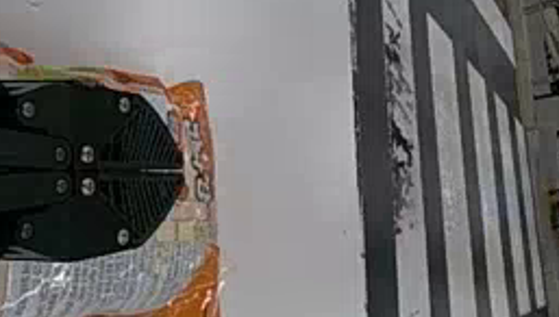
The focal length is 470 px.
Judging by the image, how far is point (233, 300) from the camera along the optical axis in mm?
388

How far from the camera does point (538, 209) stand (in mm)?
5566

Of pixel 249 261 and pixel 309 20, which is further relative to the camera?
pixel 309 20

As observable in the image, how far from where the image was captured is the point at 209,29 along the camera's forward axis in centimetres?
42.1

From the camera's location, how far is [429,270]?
2626 mm

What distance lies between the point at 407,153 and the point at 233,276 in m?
2.367

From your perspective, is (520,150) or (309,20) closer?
(309,20)

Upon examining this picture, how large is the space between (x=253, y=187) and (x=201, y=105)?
0.121 m

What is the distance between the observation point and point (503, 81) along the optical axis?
510.5cm

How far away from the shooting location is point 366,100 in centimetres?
232.1

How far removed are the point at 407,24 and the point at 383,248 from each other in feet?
4.923

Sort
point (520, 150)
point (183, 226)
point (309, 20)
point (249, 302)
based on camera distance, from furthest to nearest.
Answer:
point (520, 150) → point (309, 20) → point (249, 302) → point (183, 226)

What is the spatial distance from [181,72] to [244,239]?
0.148 m

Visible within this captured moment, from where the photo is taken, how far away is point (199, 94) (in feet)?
1.099

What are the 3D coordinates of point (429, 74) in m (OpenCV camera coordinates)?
(1.022, -0.570, 3.128)

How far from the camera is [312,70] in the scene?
0.539 meters

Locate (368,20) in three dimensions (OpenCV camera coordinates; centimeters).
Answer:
(47.7, -73.3, 248.2)

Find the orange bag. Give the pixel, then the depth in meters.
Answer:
(112,285), 0.240 meters
